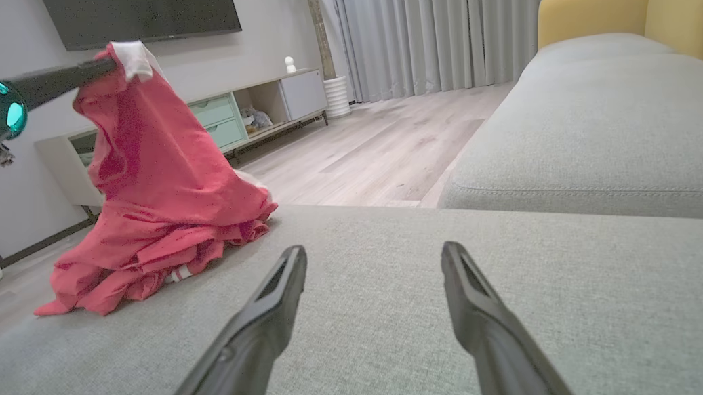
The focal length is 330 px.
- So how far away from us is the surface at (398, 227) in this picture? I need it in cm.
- 34.2 cm
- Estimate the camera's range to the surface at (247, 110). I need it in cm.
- 277.3 cm
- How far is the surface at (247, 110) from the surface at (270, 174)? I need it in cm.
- 91.7 cm
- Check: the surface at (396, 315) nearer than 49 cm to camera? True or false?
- true
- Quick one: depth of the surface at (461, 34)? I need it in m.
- 3.344 m
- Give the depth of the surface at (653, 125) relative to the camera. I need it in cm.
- 46.7 cm
